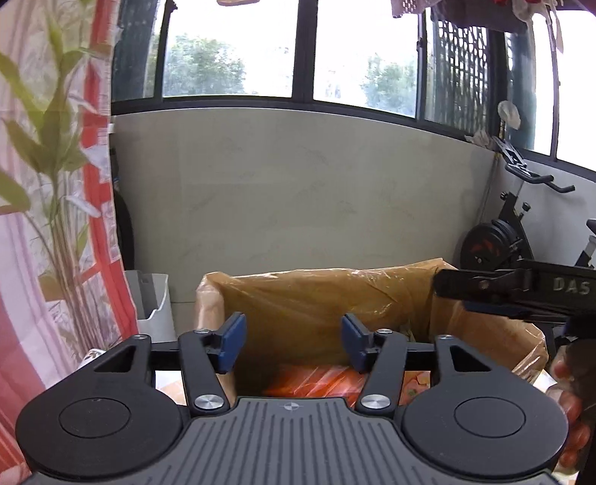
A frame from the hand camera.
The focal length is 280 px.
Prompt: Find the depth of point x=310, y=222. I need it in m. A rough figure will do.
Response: 1.44 m

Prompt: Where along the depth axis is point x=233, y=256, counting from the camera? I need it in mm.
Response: 1398 mm

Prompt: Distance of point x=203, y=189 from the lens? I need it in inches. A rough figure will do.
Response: 49 in

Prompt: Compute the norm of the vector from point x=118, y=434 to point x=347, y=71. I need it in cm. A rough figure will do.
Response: 167 cm

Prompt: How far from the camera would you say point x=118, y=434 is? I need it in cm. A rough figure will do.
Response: 4 cm

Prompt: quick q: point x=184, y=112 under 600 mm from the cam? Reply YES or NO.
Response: NO

